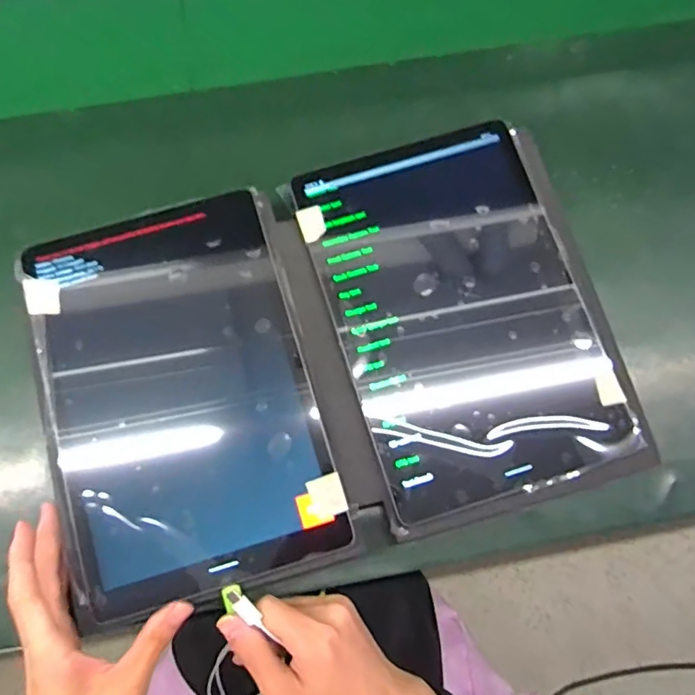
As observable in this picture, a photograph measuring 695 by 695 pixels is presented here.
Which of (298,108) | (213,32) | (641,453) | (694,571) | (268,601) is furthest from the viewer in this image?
(694,571)

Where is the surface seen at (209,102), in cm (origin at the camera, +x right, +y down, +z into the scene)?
(-11.0, -19.4, 42.8)

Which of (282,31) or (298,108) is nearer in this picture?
(298,108)

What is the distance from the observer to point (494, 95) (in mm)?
439

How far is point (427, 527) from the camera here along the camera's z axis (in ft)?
1.10

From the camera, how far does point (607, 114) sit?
442 millimetres

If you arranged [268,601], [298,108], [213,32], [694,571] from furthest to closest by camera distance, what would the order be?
[694,571] > [213,32] > [298,108] > [268,601]

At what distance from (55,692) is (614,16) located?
65.9 centimetres

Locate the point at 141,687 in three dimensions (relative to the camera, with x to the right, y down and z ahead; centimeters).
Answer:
(-11.8, 19.5, 29.1)

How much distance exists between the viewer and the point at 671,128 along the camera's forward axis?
0.45 meters

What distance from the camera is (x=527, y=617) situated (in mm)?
1002

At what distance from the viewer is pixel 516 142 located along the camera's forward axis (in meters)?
0.40

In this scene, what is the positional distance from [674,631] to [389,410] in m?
0.98

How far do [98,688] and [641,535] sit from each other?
1117 millimetres

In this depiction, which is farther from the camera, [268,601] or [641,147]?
[641,147]

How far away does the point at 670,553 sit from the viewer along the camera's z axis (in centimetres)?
105.4

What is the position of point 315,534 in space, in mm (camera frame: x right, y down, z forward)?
(-20, 118, 325)

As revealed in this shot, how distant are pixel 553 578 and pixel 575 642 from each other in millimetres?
117

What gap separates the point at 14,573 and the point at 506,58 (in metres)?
0.51

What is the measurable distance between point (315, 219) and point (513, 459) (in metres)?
0.21

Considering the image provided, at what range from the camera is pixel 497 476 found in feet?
1.11

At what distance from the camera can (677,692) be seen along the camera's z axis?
3.196 feet

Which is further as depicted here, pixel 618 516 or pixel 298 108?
pixel 298 108
